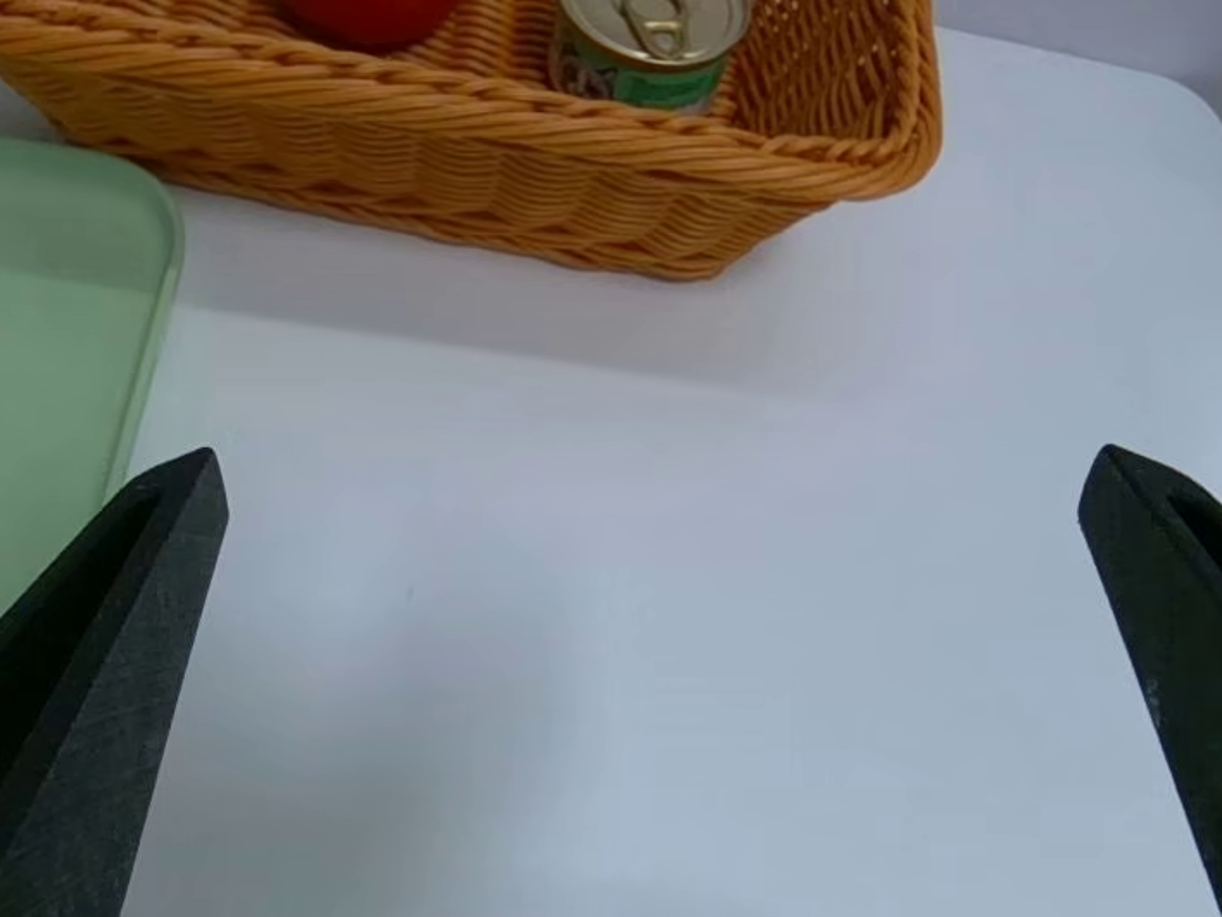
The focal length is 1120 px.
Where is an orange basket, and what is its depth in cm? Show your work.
Location: (539, 151)
Endpoints: (18, 91), (938, 91)
Apparent span = 938 - 18 = 920 px
Physical span ~ 25.9 cm
Depth = focal length * physical span / apparent span = 1120 * 25.9 / 920 = 31.5 cm
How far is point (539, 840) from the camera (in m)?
0.290
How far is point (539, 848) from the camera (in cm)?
28.9
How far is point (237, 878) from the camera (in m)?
0.272
